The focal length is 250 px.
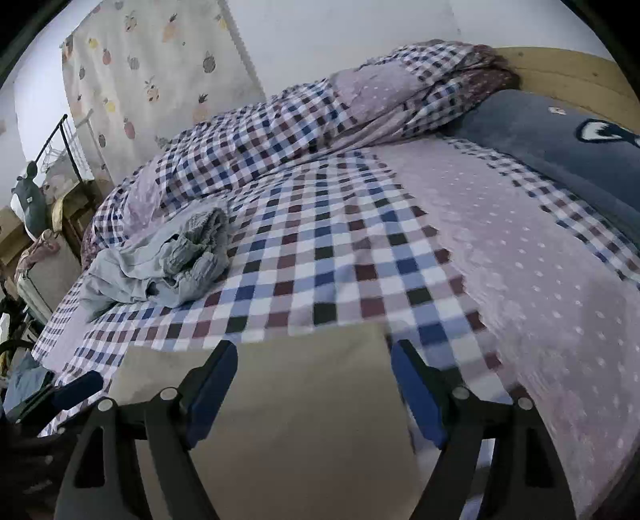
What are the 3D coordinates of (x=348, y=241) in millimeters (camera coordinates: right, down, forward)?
(43, -47, 319)

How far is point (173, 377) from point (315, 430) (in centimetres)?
14.5

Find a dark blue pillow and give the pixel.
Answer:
(560, 159)

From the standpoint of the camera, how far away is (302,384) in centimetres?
17.4

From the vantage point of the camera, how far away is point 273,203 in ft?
1.536

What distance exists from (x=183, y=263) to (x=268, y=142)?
47.4 cm

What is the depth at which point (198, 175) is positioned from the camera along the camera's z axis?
0.657 m

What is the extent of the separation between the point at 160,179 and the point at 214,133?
22.9 centimetres

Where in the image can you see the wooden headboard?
(567,76)

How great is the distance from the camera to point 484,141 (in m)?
0.505

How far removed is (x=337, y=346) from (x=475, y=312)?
0.441 feet

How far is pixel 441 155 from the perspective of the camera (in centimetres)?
49.1

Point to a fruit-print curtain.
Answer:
[152, 72]

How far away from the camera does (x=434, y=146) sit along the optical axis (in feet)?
1.830

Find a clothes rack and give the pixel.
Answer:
(71, 158)

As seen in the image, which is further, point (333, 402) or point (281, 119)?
point (281, 119)

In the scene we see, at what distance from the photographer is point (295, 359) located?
196mm

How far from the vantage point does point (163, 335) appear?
275 millimetres

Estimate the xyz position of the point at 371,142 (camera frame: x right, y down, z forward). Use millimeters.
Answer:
(160, -385, 613)

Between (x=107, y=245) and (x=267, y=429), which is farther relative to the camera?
(x=107, y=245)

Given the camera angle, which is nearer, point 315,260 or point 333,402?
point 333,402
